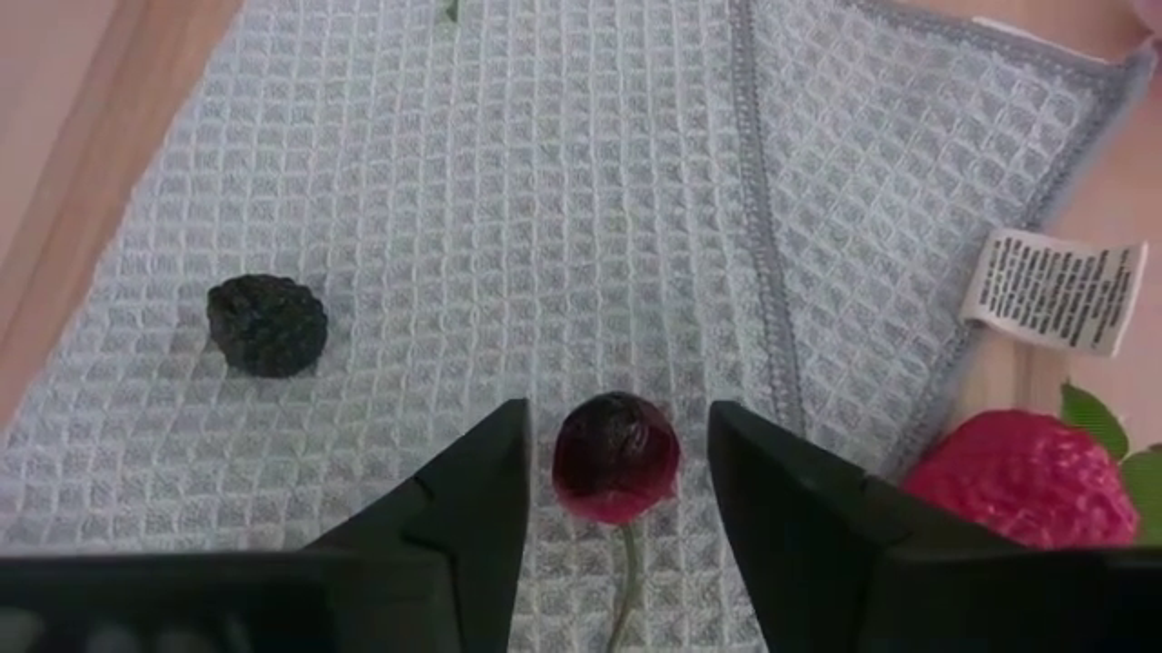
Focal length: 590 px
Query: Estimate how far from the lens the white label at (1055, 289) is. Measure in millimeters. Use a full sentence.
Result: From the viewpoint of this photo, the white label at (1055, 289) is 124 millimeters away.
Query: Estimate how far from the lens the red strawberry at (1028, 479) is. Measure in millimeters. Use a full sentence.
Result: From the viewpoint of this photo, the red strawberry at (1028, 479) is 98 millimeters away.
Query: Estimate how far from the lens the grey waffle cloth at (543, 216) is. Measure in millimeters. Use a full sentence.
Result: From the viewpoint of this photo, the grey waffle cloth at (543, 216) is 140 millimeters away.
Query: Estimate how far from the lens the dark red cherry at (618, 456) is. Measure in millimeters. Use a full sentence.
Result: From the viewpoint of this photo, the dark red cherry at (618, 456) is 101 millimeters away.
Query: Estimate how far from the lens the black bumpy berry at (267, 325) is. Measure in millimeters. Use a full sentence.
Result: From the viewpoint of this photo, the black bumpy berry at (267, 325) is 122 millimeters away.
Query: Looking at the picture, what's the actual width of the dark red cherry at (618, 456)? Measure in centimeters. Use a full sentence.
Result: To grasp the dark red cherry at (618, 456), the gripper must open about 2.2 centimeters.
